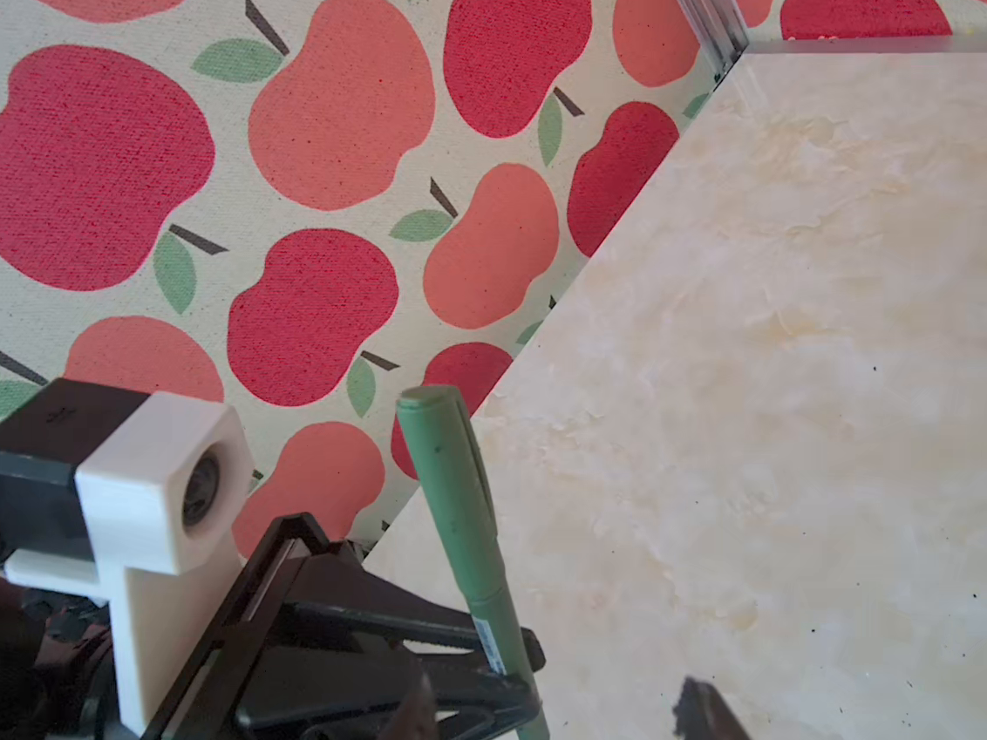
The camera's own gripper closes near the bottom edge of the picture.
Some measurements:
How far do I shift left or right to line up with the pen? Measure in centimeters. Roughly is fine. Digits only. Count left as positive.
+2
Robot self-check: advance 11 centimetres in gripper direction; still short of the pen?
No
